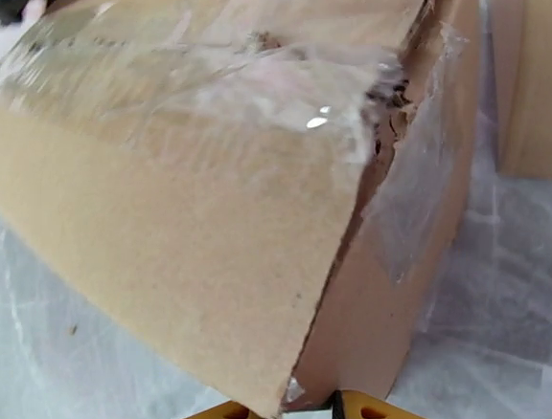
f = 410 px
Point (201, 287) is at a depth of 7 cm.
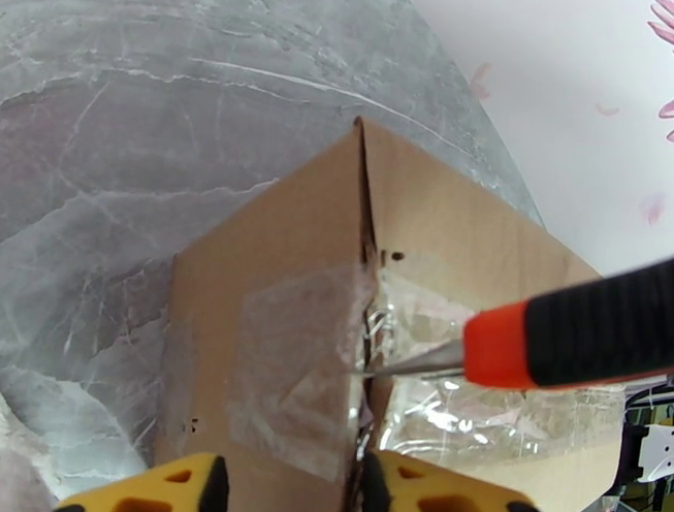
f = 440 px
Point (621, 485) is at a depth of 34 cm.
